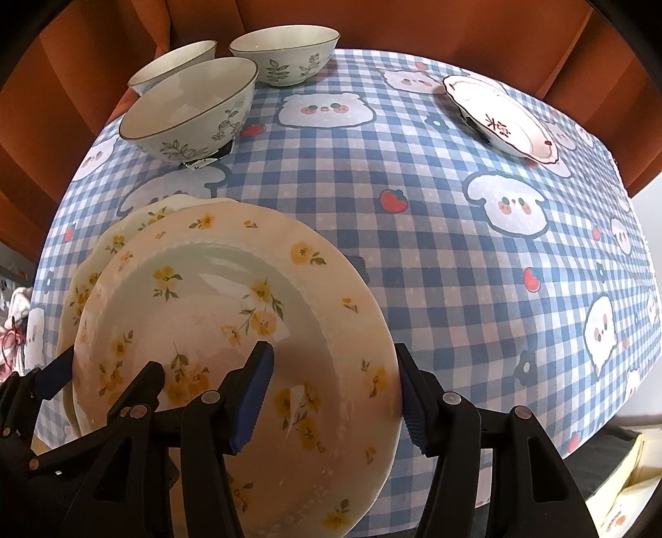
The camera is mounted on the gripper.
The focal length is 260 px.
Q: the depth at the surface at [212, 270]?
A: 13.3 centimetres
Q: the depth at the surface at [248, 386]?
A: 8.2 centimetres
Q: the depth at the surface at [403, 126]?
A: 21.9 centimetres
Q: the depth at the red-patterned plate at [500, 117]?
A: 24.1 centimetres
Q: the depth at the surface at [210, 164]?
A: 19.7 centimetres
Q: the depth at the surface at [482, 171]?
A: 20.7 centimetres
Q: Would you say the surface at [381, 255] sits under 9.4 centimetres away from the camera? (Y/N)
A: N
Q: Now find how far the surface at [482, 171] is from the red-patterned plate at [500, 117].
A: 15.2 centimetres
